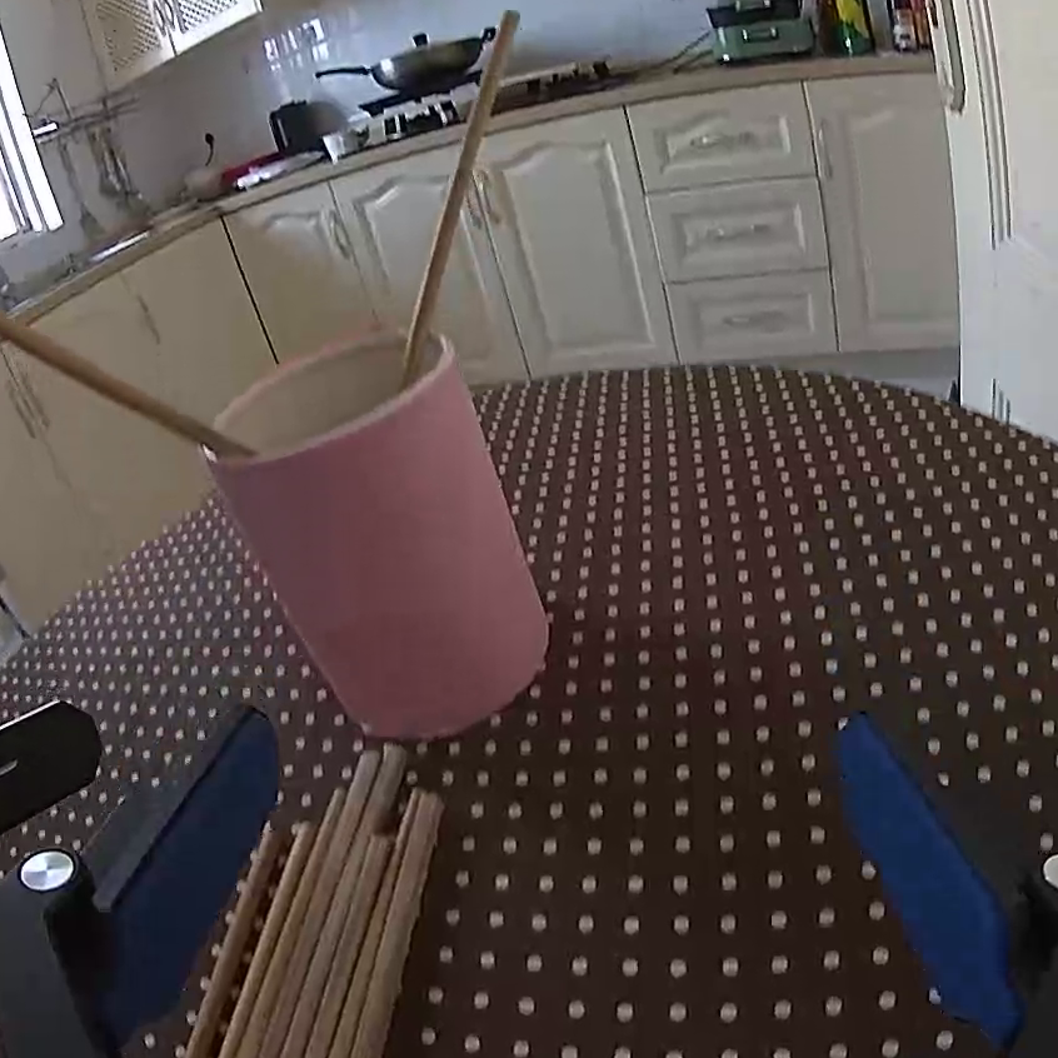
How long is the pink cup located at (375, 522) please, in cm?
Roughly 12.9 cm.
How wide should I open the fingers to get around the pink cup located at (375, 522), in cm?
Around 7.2 cm, I'd say.
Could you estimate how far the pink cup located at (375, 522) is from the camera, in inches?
Estimated at 7.7 in.
